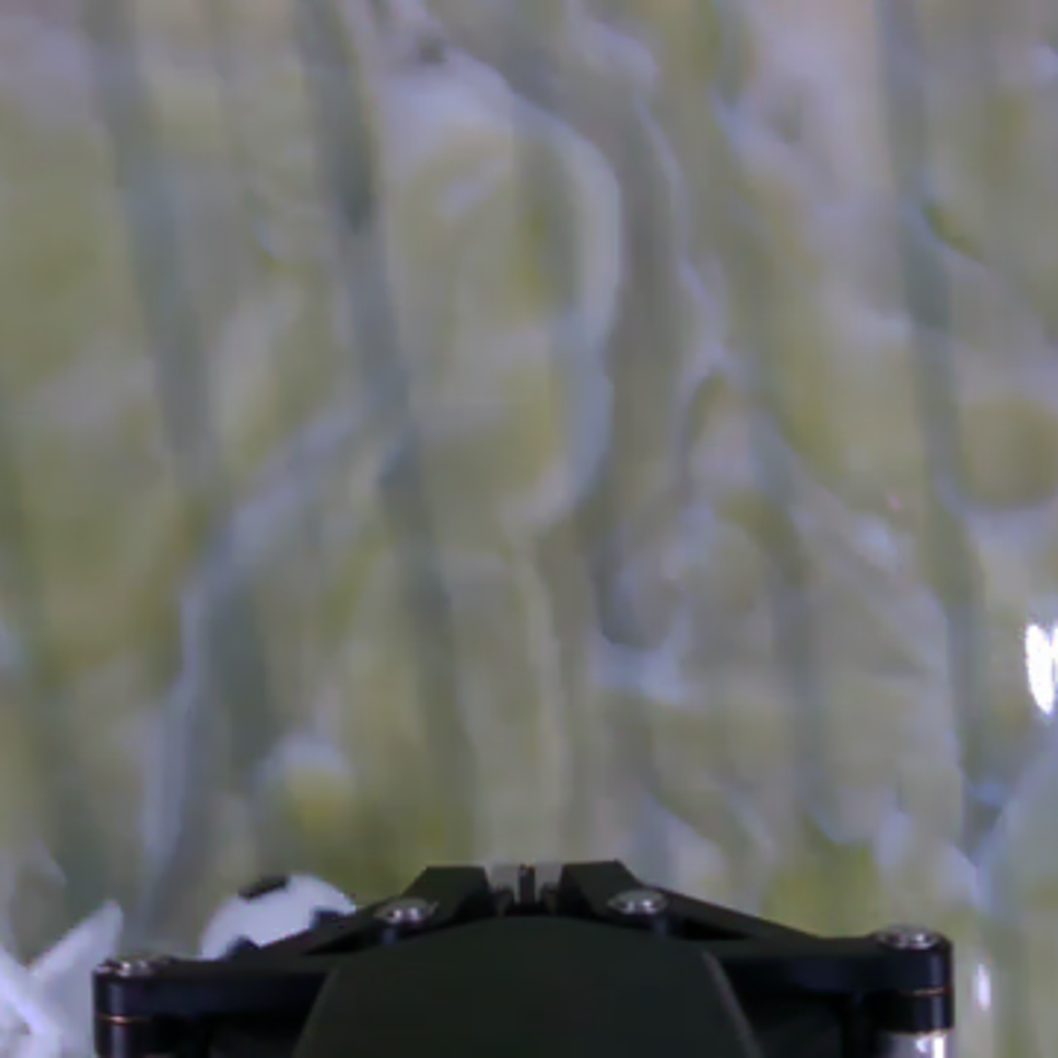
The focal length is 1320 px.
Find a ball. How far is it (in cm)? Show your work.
Pixel: (280, 906)
Endpoints: (203, 934), (330, 887)
Span in pixels = sqrt((330 - 203)**2 + (934 - 887)**2) = 135 px
Physical span ~ 3.0 cm
Distance from the camera = focal length * physical span / span in pixels = 1320 * 3.0 / 135 = 29.3 cm
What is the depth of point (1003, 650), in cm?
30.8
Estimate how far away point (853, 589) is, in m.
0.300
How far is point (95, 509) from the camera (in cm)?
27.5
